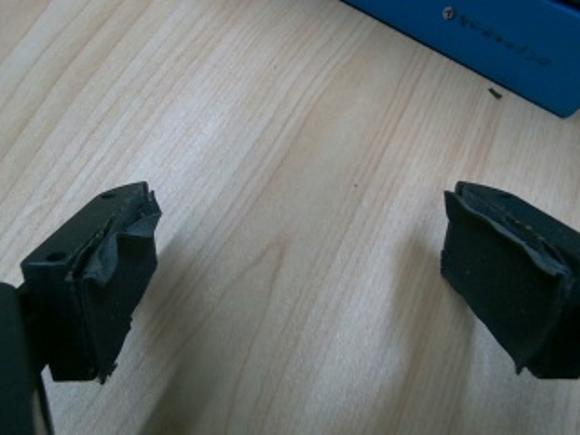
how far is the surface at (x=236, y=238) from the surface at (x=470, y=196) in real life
5.7 cm
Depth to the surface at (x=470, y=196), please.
8.6 cm
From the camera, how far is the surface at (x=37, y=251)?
6.2 cm
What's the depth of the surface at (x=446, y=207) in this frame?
9.0 cm
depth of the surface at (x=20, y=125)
11.7 cm
